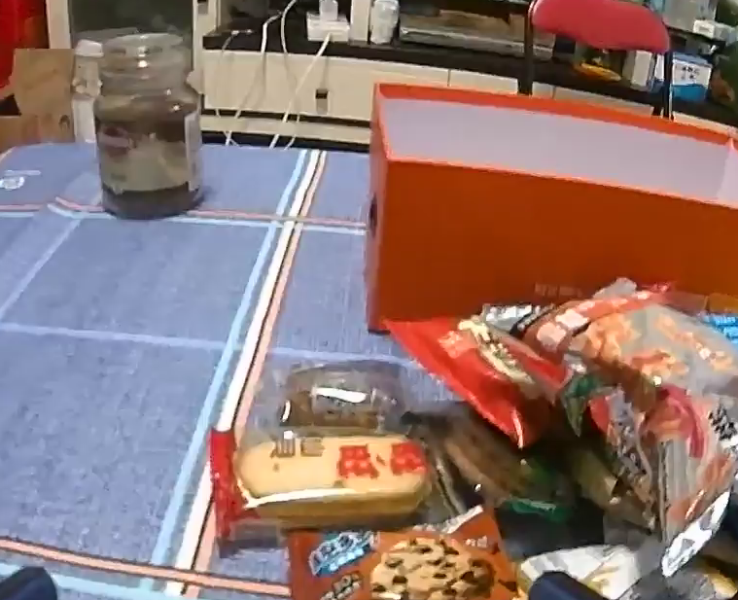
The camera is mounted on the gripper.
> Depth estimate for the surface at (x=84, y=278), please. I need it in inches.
17.2 inches.
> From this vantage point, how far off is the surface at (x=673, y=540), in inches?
8.1 inches.
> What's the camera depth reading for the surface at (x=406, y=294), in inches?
15.4 inches.
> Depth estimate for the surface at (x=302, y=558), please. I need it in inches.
10.1 inches.
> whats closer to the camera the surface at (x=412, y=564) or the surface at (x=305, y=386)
The surface at (x=412, y=564).
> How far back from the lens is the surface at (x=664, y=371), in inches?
9.0 inches.
